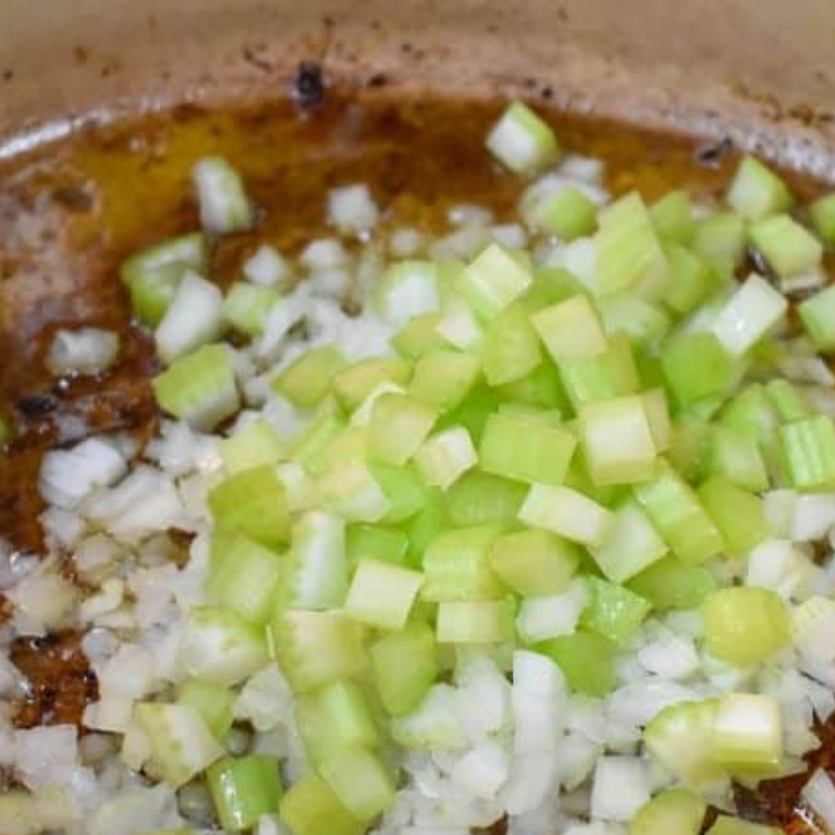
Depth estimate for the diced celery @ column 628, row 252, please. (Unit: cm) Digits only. 33.8
